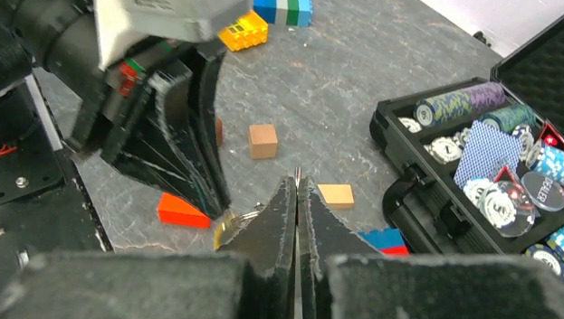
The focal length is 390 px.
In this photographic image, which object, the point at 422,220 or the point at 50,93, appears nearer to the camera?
the point at 422,220

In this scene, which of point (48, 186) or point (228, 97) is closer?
point (48, 186)

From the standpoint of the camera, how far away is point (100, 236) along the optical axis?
1.300 feet

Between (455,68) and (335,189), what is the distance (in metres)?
0.362

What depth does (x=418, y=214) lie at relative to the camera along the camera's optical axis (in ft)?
1.431

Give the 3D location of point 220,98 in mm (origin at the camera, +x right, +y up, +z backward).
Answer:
(-83, 83, -534)

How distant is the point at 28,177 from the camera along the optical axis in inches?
16.45

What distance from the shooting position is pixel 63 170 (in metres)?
0.436

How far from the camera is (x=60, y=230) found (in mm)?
393

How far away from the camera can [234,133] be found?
0.498 meters

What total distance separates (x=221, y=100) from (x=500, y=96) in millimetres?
378

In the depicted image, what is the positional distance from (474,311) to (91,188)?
1.490 feet

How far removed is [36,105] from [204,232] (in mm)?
272

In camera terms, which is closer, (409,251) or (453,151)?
(409,251)

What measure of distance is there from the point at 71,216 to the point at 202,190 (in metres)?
0.219

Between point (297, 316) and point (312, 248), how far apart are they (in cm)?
1.5

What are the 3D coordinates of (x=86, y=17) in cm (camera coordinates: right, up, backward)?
(-10.3, 7.5, -20.7)

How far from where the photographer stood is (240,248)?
0.265 feet

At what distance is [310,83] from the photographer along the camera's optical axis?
1.887 feet

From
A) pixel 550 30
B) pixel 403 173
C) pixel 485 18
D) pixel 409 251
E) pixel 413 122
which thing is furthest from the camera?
pixel 485 18

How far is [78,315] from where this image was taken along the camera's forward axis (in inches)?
1.26

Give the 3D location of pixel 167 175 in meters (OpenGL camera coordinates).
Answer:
(-0.074, -0.010, -0.259)

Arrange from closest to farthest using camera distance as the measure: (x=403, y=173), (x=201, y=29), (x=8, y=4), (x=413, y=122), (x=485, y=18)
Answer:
(x=201, y=29), (x=8, y=4), (x=403, y=173), (x=413, y=122), (x=485, y=18)
